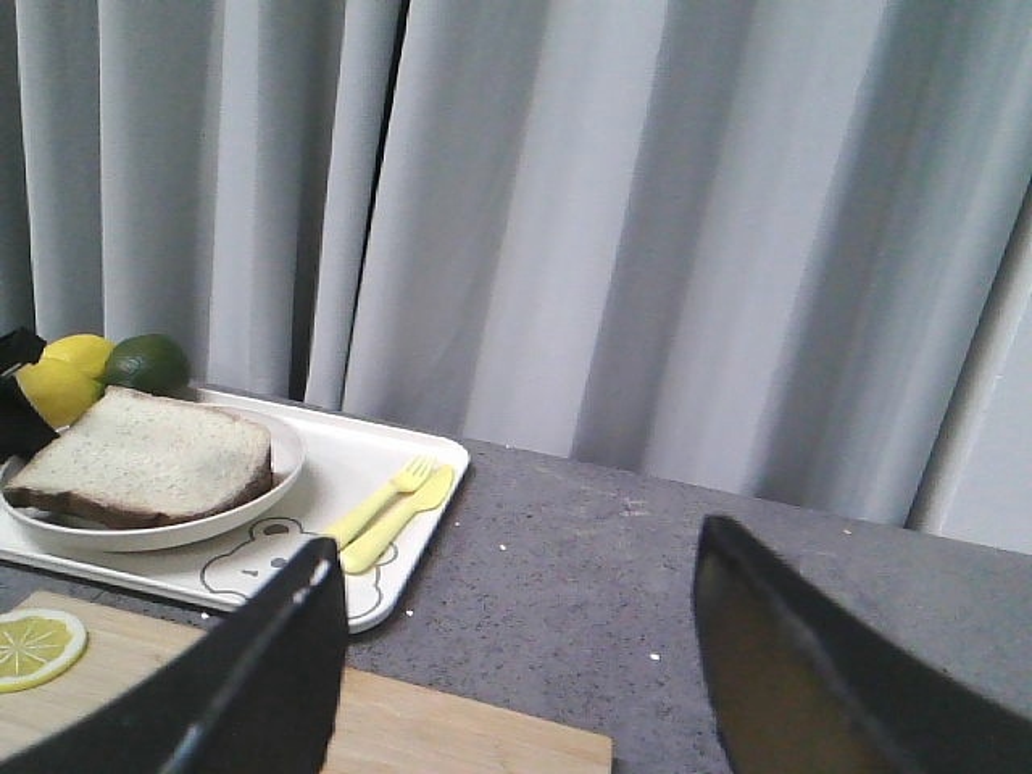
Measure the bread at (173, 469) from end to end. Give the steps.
True span ~ 14.0 cm
Edges: (52, 443), (266, 490)
Span in pixels = sqrt((266 - 52)**2 + (490 - 443)**2) = 219 px
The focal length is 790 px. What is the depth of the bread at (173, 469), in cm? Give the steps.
Distance from the camera = focal length * true span / span in pixels = 790 * 14.0 / 219 = 50.5 cm
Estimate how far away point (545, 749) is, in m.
0.386
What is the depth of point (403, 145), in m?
0.655
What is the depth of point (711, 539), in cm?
10.5
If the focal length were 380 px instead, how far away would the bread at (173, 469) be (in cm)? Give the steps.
Distance from the camera = focal length * true span / span in pixels = 380 * 14.0 / 219 = 24.3 cm
